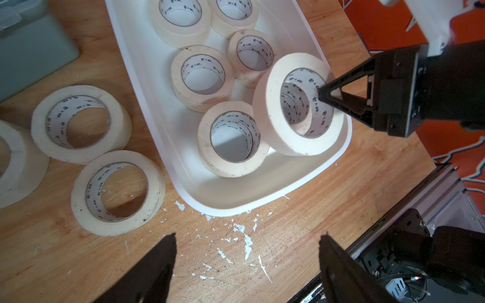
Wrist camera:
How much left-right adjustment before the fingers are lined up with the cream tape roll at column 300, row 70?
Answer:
right by 2.9 inches
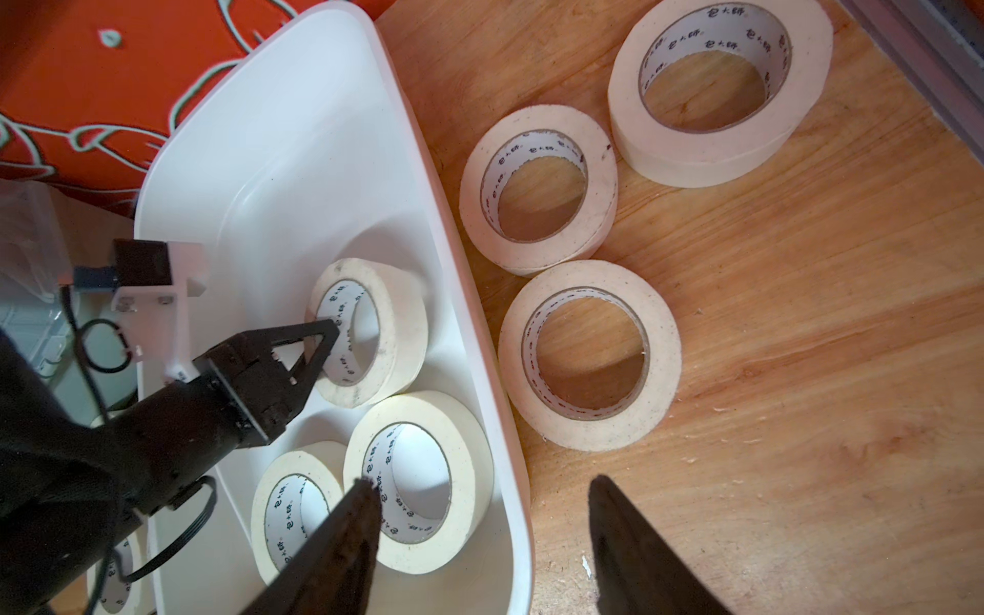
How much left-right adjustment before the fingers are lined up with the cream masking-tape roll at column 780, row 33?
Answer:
right by 7.0 inches
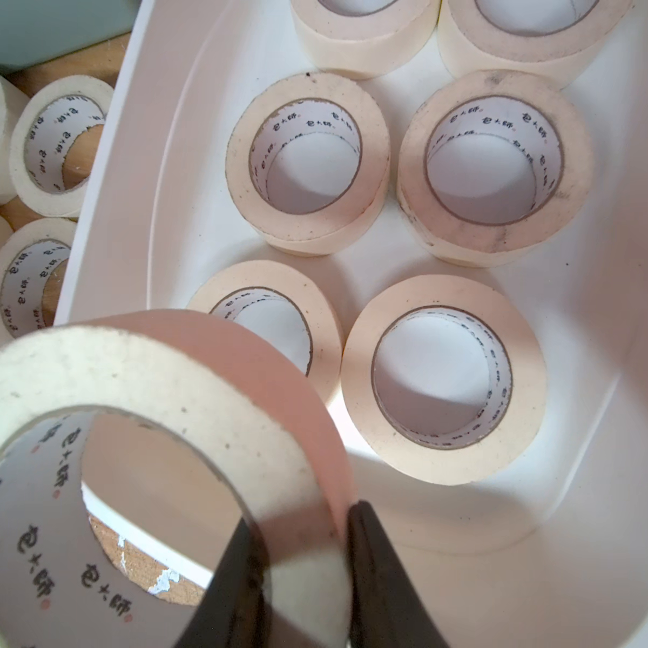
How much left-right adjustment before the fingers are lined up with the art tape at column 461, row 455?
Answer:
right by 3.0 inches
